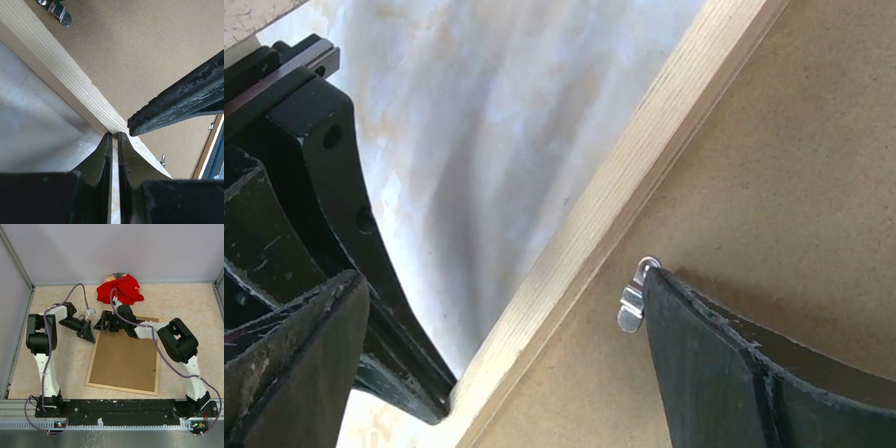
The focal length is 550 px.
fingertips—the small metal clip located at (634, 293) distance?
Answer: 3.9 centimetres
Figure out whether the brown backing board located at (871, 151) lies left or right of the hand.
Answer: Right
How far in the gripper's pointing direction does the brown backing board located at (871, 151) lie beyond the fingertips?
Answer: 1.0 centimetres
